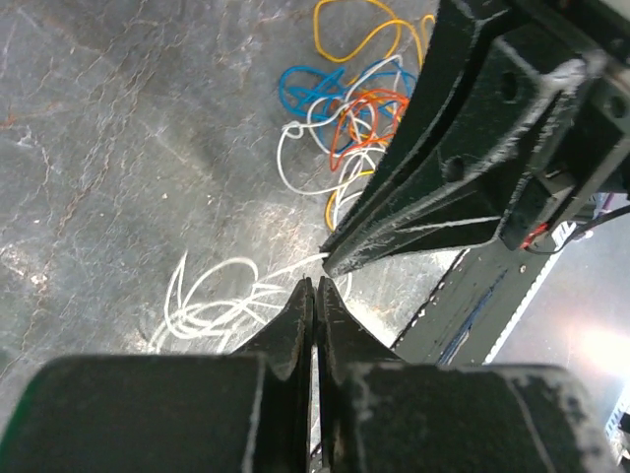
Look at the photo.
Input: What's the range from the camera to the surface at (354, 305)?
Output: Approx. 12.0 inches
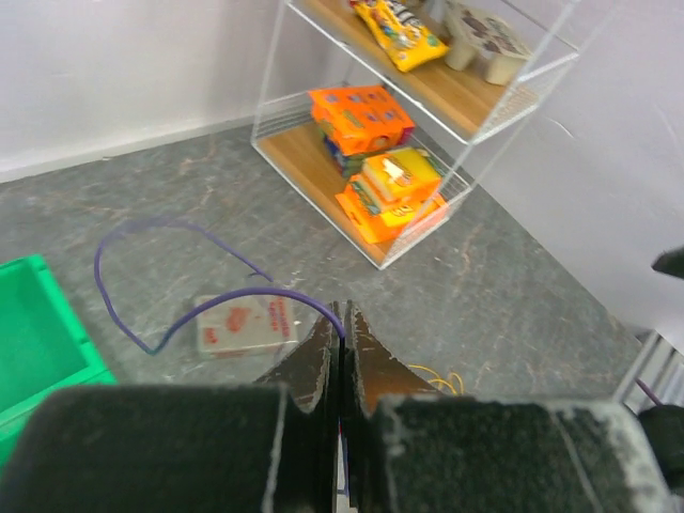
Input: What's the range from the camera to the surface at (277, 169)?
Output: Approx. 26.5 inches
